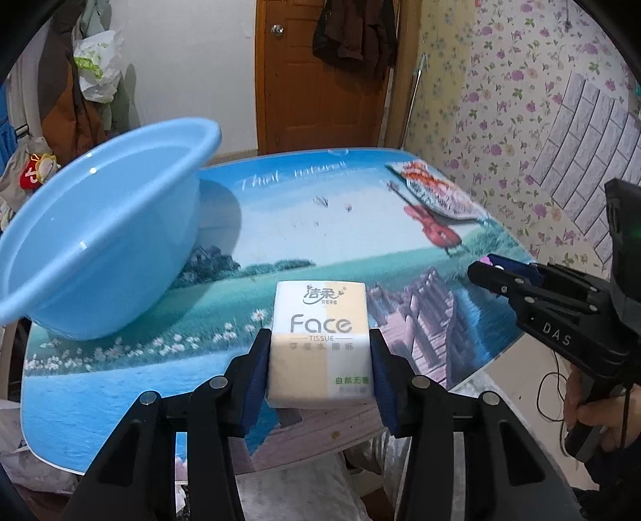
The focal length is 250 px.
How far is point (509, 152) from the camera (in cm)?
79.3
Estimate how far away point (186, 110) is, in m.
1.063
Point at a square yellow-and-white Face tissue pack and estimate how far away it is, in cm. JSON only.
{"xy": [319, 353], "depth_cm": 10.2}
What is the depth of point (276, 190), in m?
0.265
